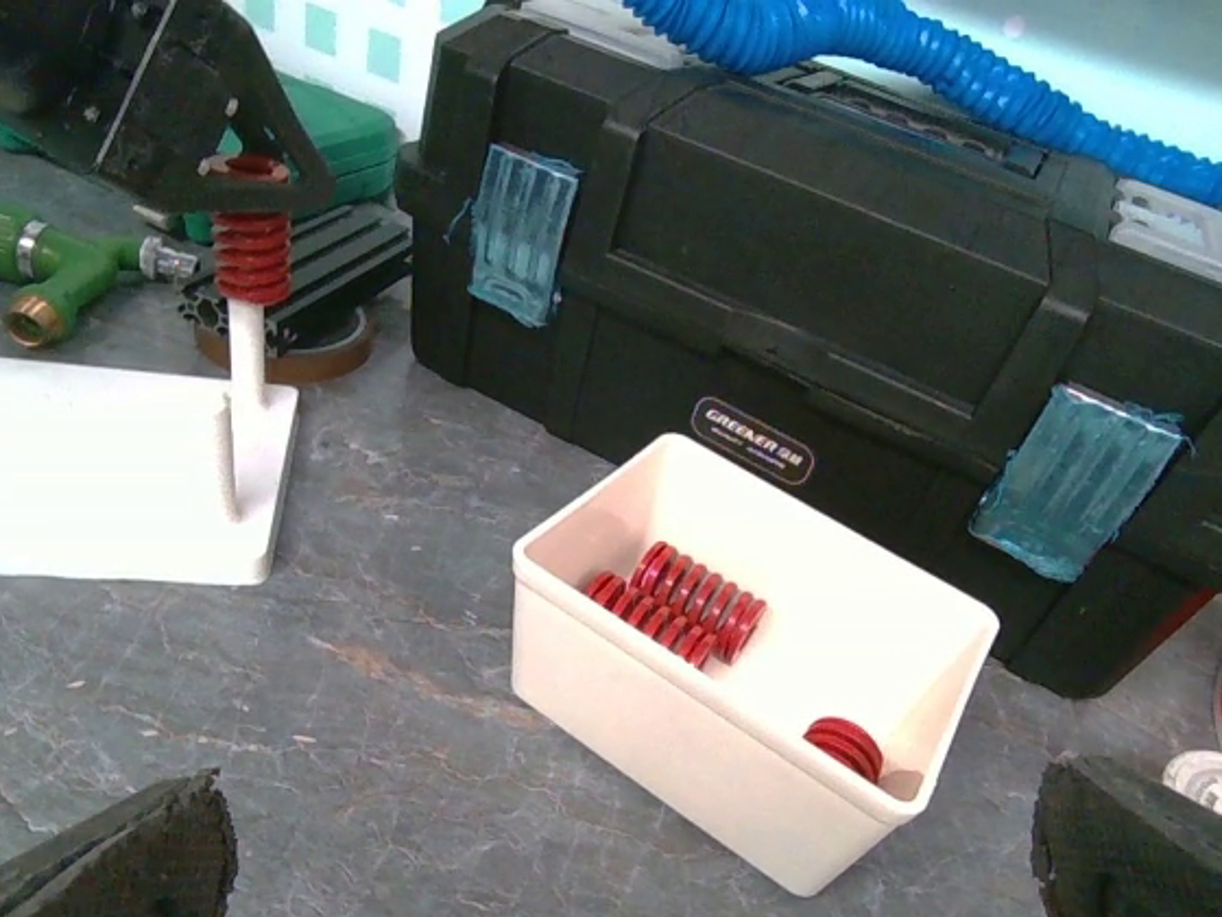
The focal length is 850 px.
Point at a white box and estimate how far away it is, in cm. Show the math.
Location: (865, 642)
Opposite edges: (654, 794), (814, 511)
Apparent span = sqrt((814 - 654)**2 + (794 - 511)**2) = 325 px
True span ~ 12.1 cm
Distance from the camera = focal length * true span / apparent span = 850 * 12.1 / 325 = 31.6 cm
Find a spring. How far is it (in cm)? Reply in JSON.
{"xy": [249, 241], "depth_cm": 32.1}
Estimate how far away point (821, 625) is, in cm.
34.1
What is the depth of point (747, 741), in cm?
25.0
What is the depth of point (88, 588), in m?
0.310
